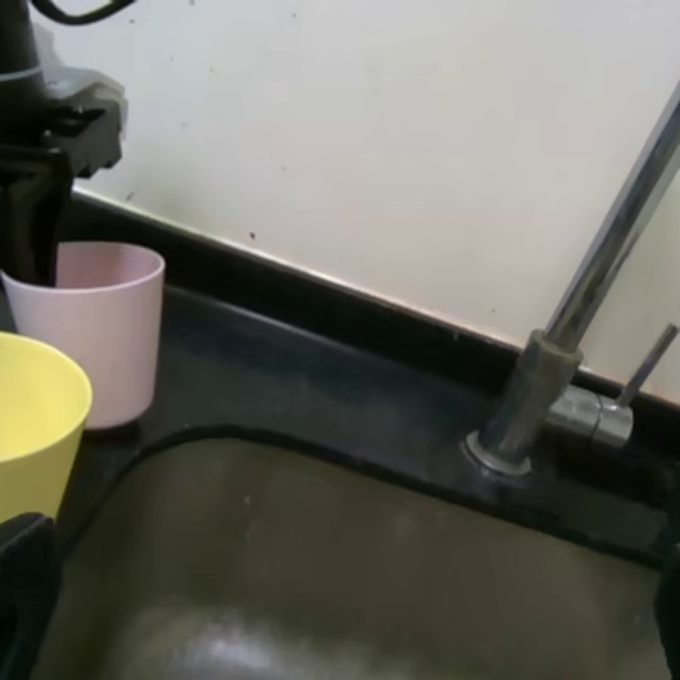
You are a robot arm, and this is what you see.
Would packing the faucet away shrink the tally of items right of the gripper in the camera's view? Yes.
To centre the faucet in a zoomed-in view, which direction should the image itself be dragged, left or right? Left.
